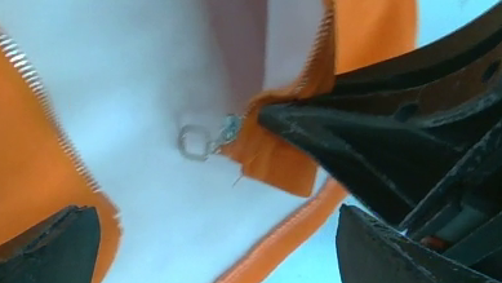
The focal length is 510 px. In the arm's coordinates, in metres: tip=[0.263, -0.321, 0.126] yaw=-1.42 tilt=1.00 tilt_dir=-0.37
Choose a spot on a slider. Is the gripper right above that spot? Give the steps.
Slider: pixel (207, 138)
Spot straight below the gripper: (91, 186)
Offset right in the picture ~ 0.071 m
Offset up in the picture ~ 0.019 m
Picture right, in the arm's axes = (cos(yaw), sin(yaw)) = (cos(-1.42), sin(-1.42)) = (0.150, -0.989)
Picture up, in the arm's axes = (-sin(yaw), cos(yaw)) = (0.989, 0.150)
Move = offset right * picture right + offset up * picture up = 0.071 * (0.150, -0.989) + 0.019 * (0.989, 0.150) = (0.029, -0.067) m
Target = tip + move = (0.263, -0.321) + (0.029, -0.067) = (0.292, -0.388) m
Length of the move = sqrt(0.029**2 + (-0.067)**2) = 0.073 m
Lined up (within 0.02 m)? 0.073 >= 0.02, so no
